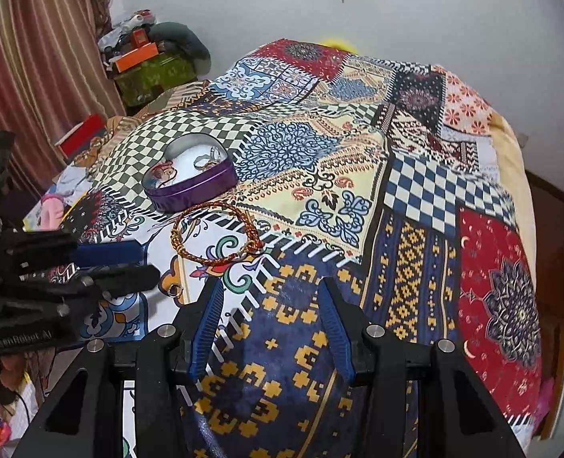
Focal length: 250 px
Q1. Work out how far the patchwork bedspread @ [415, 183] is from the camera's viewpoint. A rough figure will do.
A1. 0.22 meters

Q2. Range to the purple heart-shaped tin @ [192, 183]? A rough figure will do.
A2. 0.22 meters

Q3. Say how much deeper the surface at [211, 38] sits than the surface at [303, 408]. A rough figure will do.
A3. 1.15 meters

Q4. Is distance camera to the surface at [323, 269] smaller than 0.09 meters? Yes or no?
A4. no

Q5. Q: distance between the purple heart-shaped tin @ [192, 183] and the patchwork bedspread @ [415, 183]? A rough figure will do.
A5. 0.22 meters

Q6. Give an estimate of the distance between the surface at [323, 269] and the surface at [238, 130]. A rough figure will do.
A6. 0.23 meters

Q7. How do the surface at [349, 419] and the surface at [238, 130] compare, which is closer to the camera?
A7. the surface at [349, 419]

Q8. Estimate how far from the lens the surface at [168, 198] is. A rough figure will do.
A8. 0.23 meters

